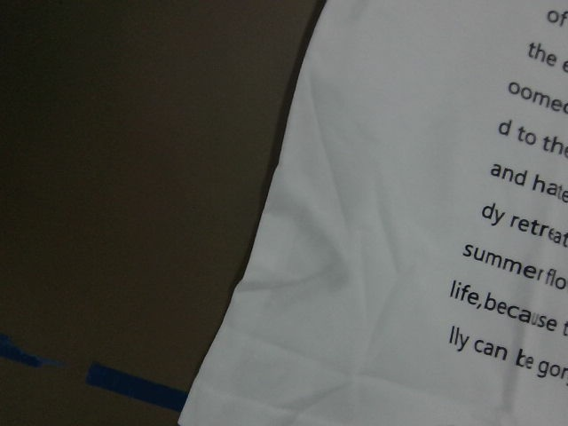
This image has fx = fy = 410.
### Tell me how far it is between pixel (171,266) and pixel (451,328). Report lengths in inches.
roughly 5.7 inches

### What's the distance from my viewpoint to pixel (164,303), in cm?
Maybe 19.7 centimetres.

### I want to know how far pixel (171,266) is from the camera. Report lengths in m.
I'd estimate 0.197 metres.

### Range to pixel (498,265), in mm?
Close to 213 millimetres.

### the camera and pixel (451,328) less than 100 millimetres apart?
no

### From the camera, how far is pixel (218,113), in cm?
About 19.9 centimetres.

